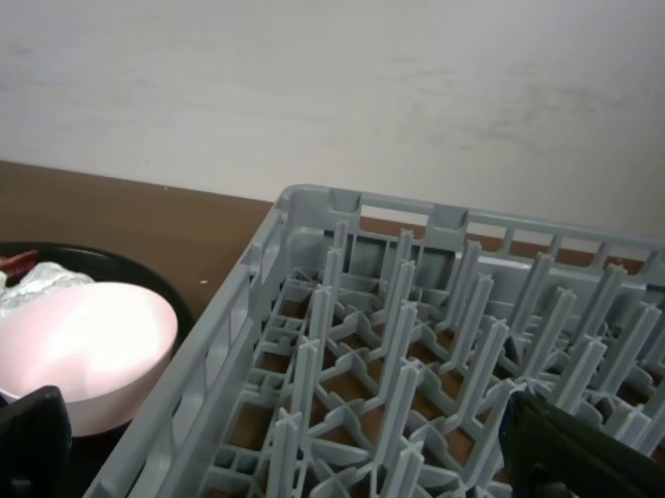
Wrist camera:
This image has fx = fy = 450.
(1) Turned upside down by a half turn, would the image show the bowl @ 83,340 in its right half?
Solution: Yes.
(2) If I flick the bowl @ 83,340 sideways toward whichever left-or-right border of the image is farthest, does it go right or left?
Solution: Right.
